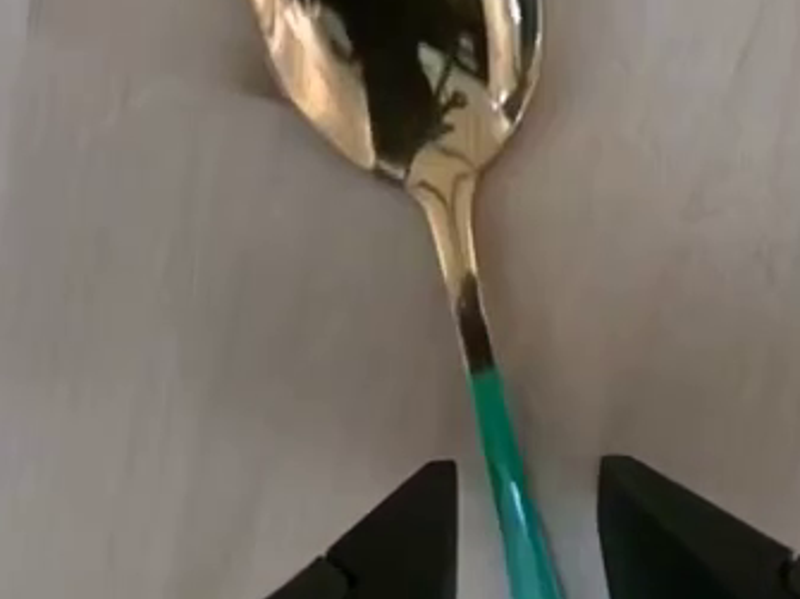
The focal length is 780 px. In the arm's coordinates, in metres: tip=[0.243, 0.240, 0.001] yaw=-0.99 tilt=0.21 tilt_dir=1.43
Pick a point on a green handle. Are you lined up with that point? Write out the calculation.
Green handle: at (495, 437)
Spot straight below the gripper: (524, 483)
Gap right in the picture ~ -0.004 m
Gap up in the picture ~ 0.006 m
Picture right, in the arm's axes = (cos(yaw), sin(yaw)) = (cos(-0.99), sin(-0.99)) = (0.549, -0.836)
Picture up, in the arm's axes = (-sin(yaw), cos(yaw)) = (0.836, 0.549)
Move = gap right * picture right + gap up * picture up = -0.004 * (0.549, -0.836) + 0.006 * (0.836, 0.549) = (0.003, 0.007) m
New position = tip + move = (0.243, 0.240) + (0.003, 0.007) = (0.246, 0.247) m
Length of the move = sqrt(0.003**2 + 0.007**2) = 0.008 m
Lined up (within 0.02 m)? 0.008 < 0.02, so yes
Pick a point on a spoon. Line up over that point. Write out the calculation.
Spoon: at (397, 41)
Spot straight below the gripper: (524, 483)
Gap right in the picture ~ -0.017 m
Gap up in the picture ~ 0.058 m
Picture right, in the arm's axes = (cos(yaw), sin(yaw)) = (cos(-0.99), sin(-0.99)) = (0.549, -0.836)
Picture up, in the arm's axes = (-sin(yaw), cos(yaw)) = (0.836, 0.549)
Move = gap right * picture right + gap up * picture up = -0.017 * (0.549, -0.836) + 0.058 * (0.836, 0.549) = (0.039, 0.046) m
New position = tip + move = (0.243, 0.240) + (0.039, 0.046) = (0.282, 0.286) m
Length of the move = sqrt(0.039**2 + 0.046**2) = 0.060 m
Already lined up (within 0.02 m)? 0.060 >= 0.02, so no
